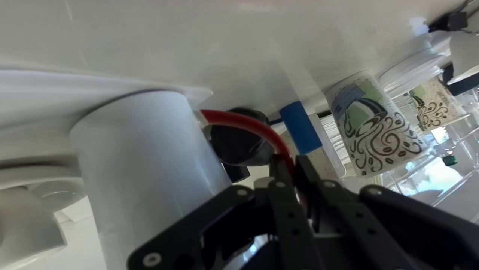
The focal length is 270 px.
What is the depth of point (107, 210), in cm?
13.9
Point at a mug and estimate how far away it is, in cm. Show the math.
Position in the image: (142, 165)
Opposite edges: (89, 201), (205, 139)
Size in the image = √((205 - 89)² + (201 - 139)²) = 132 px
Real size ≈ 7.1 cm
Distance from the camera = focal length · real size / size in the image = 270 · 7.1 / 132 = 14.5 cm
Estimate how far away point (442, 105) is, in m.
0.573
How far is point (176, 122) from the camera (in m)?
0.158
